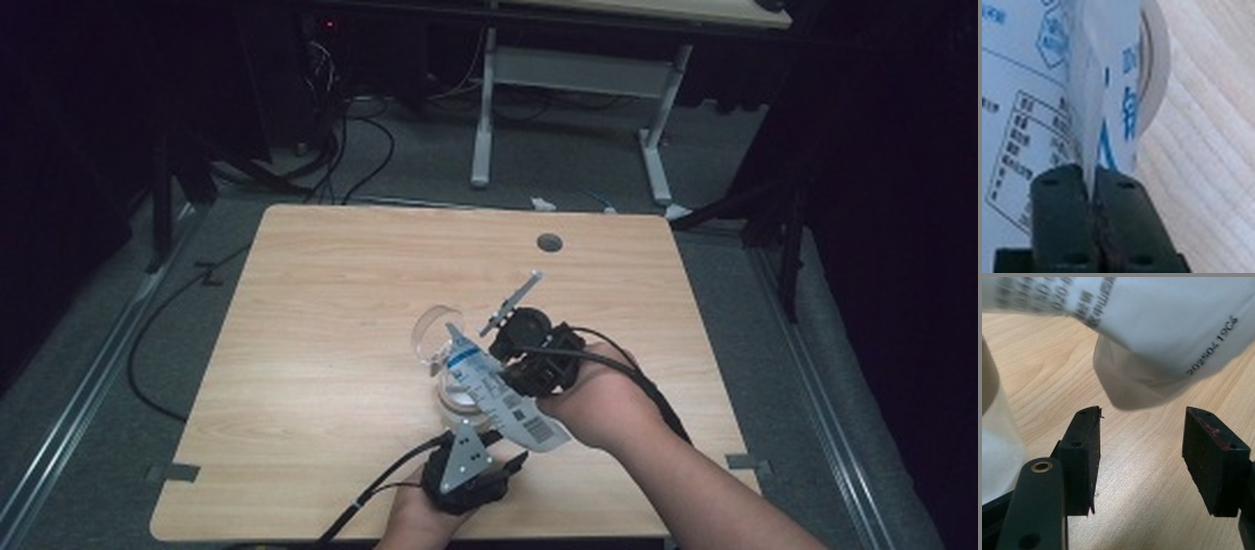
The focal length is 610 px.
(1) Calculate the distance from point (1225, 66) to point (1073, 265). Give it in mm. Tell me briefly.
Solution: I'd say 240 millimeters.
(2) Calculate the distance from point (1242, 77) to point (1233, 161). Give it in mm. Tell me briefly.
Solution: I'd say 41 millimeters.
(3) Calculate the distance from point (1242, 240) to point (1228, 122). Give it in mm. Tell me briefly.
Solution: I'd say 56 millimeters.
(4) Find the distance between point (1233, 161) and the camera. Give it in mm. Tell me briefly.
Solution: I'd estimate 301 millimeters.
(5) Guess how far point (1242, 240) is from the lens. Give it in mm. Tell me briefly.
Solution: It's roughly 296 millimeters from the lens.
